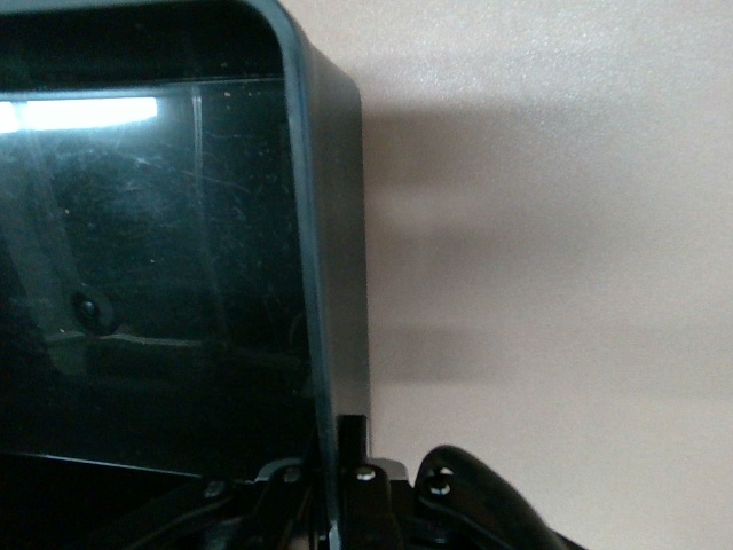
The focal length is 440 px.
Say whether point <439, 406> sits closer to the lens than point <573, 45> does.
No.
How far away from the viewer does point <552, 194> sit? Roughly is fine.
Roughly 0.18m.
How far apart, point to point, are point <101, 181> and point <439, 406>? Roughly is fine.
Roughly 0.20m.
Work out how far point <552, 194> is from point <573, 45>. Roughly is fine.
Roughly 0.06m.
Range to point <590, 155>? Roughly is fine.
Roughly 0.17m.
